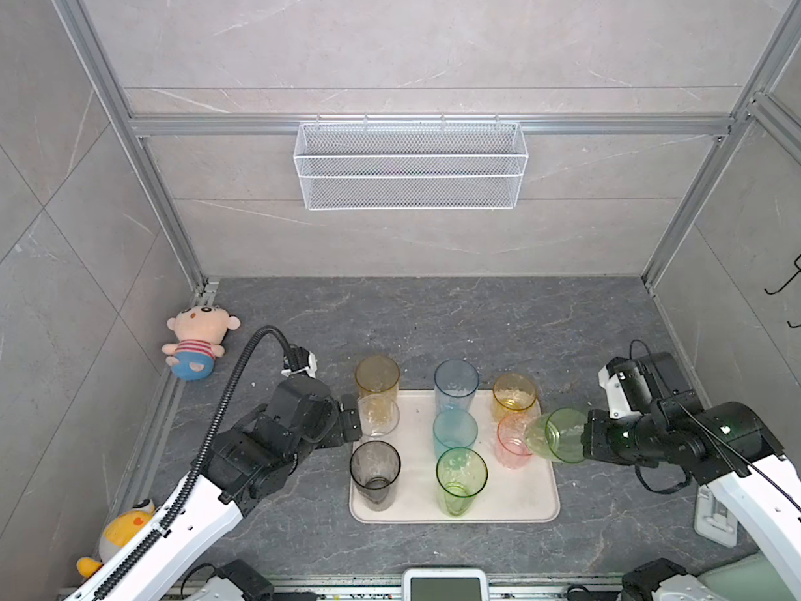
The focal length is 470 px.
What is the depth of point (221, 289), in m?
1.224
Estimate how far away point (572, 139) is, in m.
0.987
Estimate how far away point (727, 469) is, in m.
0.457
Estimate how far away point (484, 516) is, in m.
0.852
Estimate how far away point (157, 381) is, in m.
1.095
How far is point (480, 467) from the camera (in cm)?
77.0
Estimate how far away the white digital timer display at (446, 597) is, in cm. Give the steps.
Edges: (402, 597), (490, 597)
Physical span ≈ 13.5 cm
Span in the image = 490 - 402 = 88 px
Distance = focal length * physical span / span in the image = 470 * 13.5 / 88 = 72.1 cm
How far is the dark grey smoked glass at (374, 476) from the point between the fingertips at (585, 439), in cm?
38.4
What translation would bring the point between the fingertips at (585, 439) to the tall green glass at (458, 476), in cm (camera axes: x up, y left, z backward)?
-6.5, 19.5, -2.4
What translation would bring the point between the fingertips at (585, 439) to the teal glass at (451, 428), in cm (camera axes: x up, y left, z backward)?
-3.3, 18.7, -22.0
